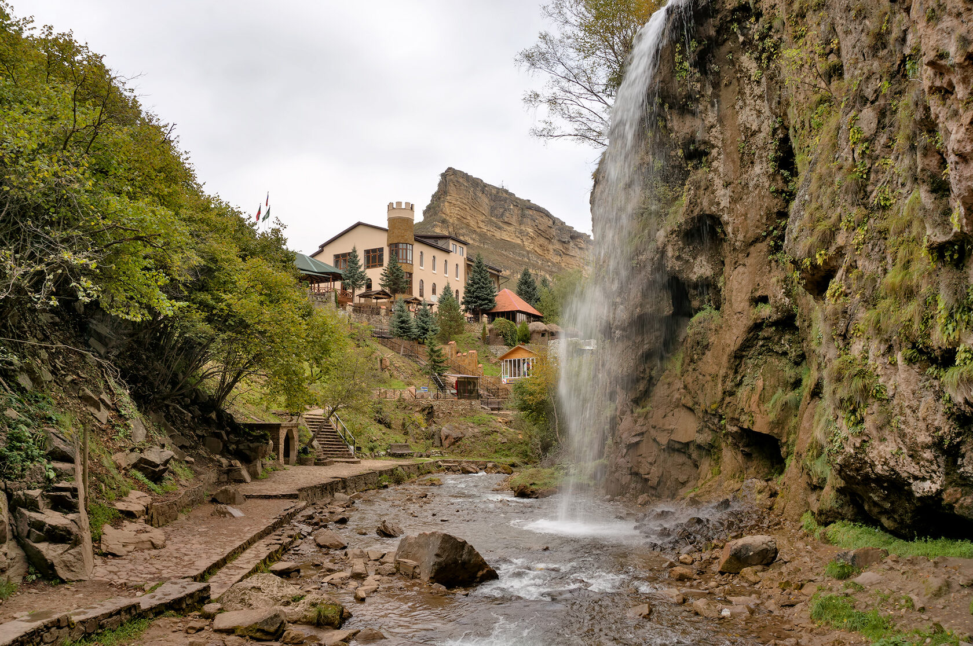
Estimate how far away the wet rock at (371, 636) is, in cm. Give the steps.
Endpoints: (354, 638), (386, 637)
True size ≈ 41.0 cm
Apparent size = √((386 - 354)² + (638 - 637)²) = 32 px
Focal length ≈ 560 px
Depth = focal length × true size / apparent size = 560 × 41.0 / 32 = 717.5 cm
